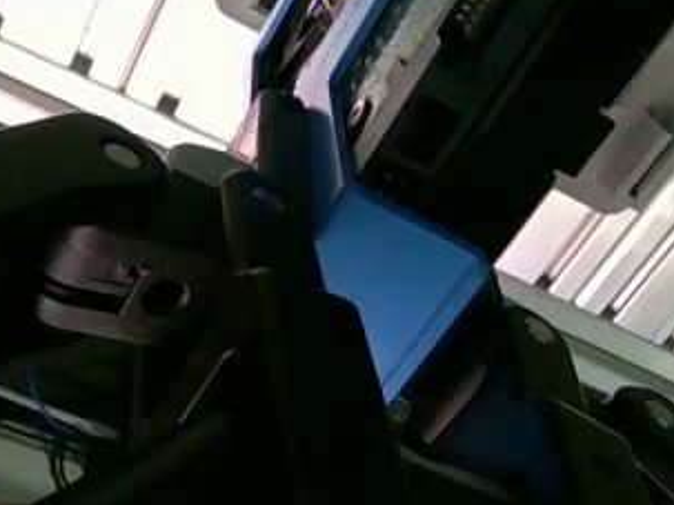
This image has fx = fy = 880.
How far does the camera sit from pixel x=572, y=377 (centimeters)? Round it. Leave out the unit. 12
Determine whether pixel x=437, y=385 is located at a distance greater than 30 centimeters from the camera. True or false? False.
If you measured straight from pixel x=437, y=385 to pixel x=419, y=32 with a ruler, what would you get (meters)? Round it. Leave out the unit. 0.05
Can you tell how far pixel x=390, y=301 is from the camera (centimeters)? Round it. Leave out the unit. 13
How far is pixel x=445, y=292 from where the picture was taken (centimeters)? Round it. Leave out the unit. 13
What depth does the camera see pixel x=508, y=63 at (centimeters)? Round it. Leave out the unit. 12
